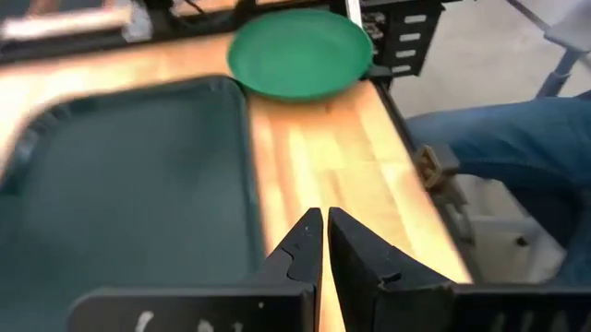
* **finger-to-tray at pixel (130, 212) gap:** 36 cm
